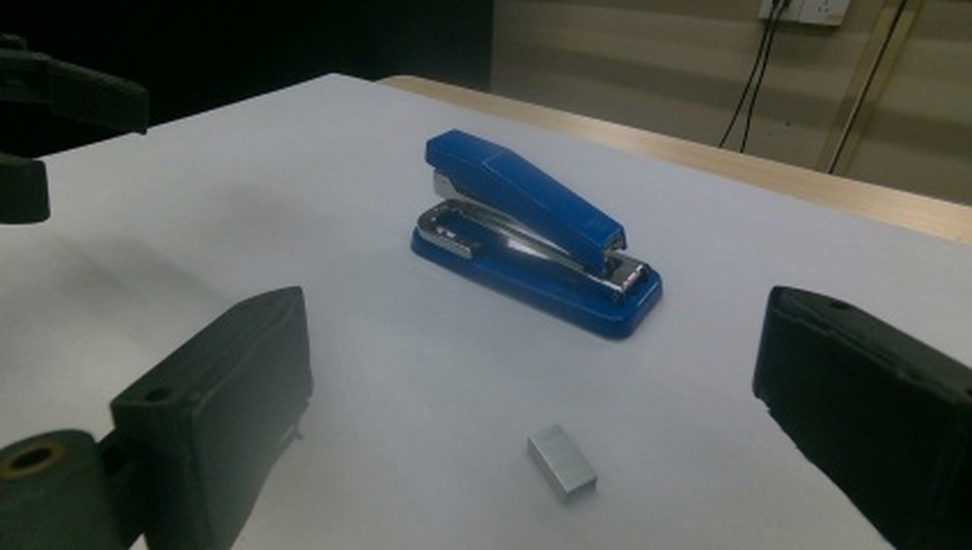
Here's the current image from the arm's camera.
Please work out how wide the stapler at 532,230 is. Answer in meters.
0.057 meters
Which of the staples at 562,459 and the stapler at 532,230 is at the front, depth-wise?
the staples
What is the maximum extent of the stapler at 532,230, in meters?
0.130 meters
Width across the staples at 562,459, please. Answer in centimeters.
1.5 centimeters
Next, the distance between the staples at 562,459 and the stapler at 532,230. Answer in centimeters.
10.9 centimeters
